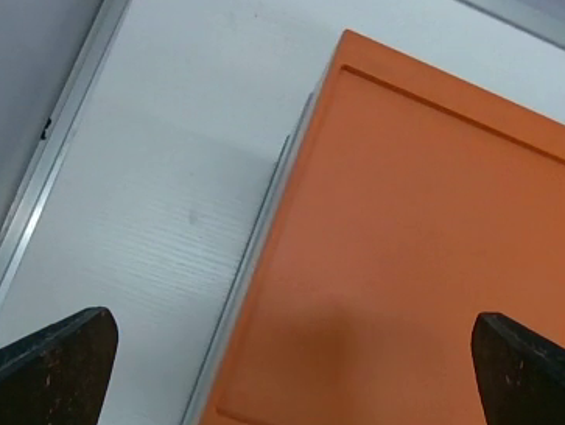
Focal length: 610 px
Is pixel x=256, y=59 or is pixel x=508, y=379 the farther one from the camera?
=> pixel x=256, y=59
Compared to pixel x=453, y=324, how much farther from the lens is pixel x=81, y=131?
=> 0.230 meters
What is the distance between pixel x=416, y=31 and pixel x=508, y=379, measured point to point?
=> 0.421 meters
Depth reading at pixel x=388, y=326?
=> 0.220 meters
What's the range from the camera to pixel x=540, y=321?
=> 0.228 meters
